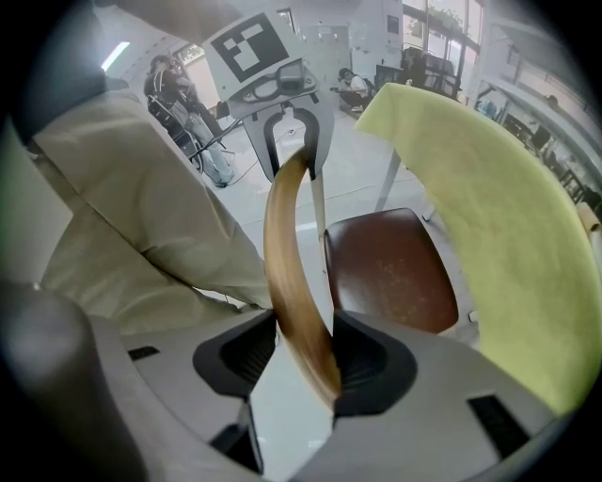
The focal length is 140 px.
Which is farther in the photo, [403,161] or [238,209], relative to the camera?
[238,209]

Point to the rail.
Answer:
[292,274]

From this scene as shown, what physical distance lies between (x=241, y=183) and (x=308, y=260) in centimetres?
119.0

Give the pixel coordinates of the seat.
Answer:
[389, 267]

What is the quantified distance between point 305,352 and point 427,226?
1.227 metres

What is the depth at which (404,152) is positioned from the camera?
12.27 inches

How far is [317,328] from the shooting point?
0.298ft

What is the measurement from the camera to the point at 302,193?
1244 millimetres

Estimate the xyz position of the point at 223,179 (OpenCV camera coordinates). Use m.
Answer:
(-0.905, -0.702, 1.410)

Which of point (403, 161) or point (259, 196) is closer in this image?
point (403, 161)

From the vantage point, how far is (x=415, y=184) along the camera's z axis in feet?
3.534

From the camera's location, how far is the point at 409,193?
3.404 feet

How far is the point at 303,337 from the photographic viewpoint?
0.289ft

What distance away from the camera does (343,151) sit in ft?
5.032

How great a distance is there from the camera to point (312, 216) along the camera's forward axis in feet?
3.640

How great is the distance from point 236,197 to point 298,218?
0.749m

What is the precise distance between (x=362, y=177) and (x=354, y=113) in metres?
1.966

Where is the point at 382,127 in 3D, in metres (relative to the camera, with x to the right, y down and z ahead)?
(0.250, -0.361, 0.344)

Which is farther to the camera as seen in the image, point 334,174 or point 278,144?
point 278,144
